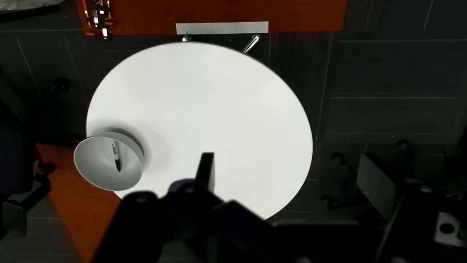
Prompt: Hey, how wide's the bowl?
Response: 186 millimeters.

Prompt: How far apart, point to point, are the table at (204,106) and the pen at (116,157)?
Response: 295 millimeters.

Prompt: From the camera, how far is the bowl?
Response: 742 millimeters.

